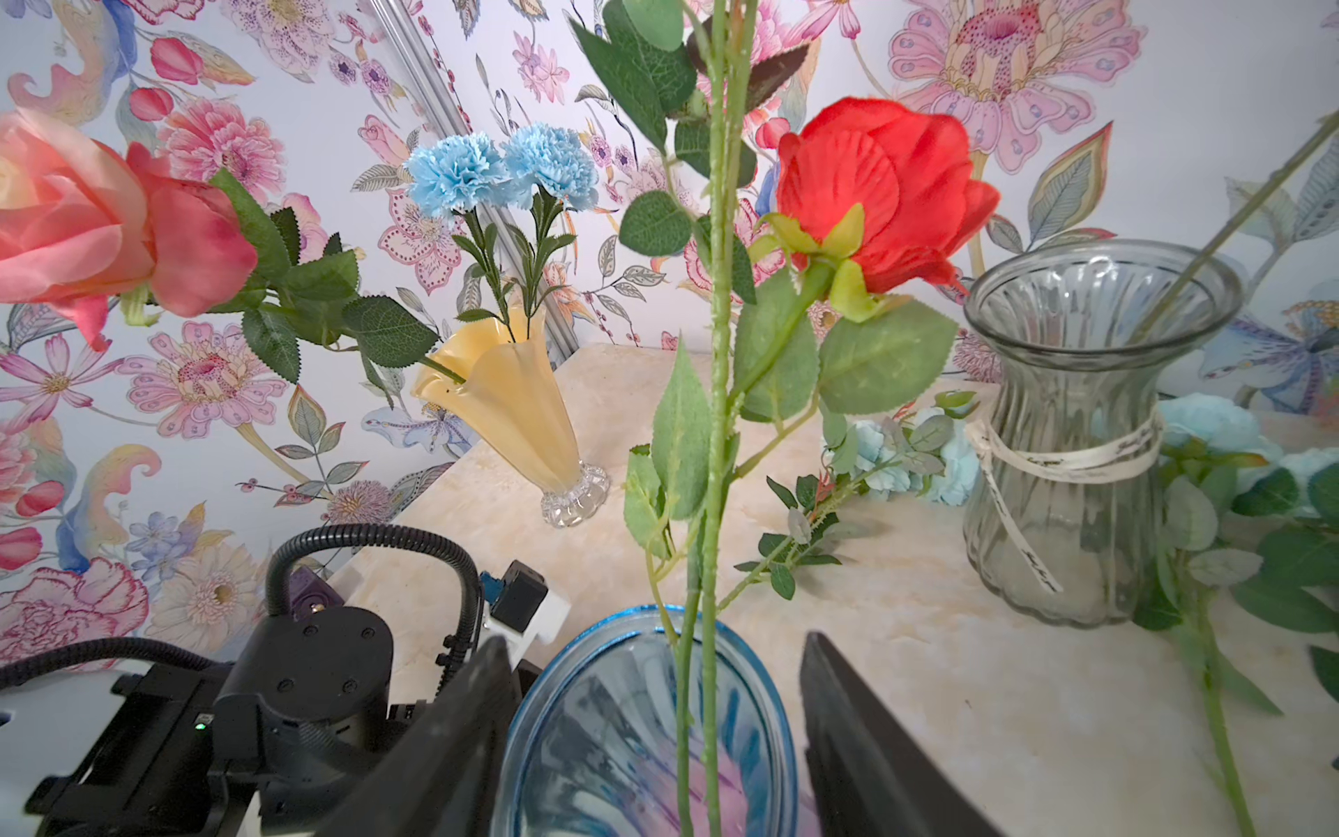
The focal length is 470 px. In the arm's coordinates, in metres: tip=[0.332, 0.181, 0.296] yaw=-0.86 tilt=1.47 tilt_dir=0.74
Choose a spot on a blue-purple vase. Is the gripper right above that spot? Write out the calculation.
Blue-purple vase: at (601, 724)
Spot straight below the gripper: (755, 826)
Offset right in the picture ≈ -0.056 m
Offset up in the picture ≈ 0.038 m
Picture right, in the arm's axes = (cos(yaw), sin(yaw)) = (cos(-0.86), sin(-0.86)) = (0.652, -0.758)
Picture up, in the arm's axes = (-sin(yaw), cos(yaw)) = (0.758, 0.652)
Move = offset right * picture right + offset up * picture up = -0.056 * (0.652, -0.758) + 0.038 * (0.758, 0.652) = (-0.008, 0.067) m
New position = tip + move = (0.332, 0.181) + (-0.008, 0.067) = (0.324, 0.248) m
Distance to move = sqrt((-0.008)^2 + 0.067^2) = 0.067 m
Lined up (within 0.02 m)? 0.067 >= 0.02, so no
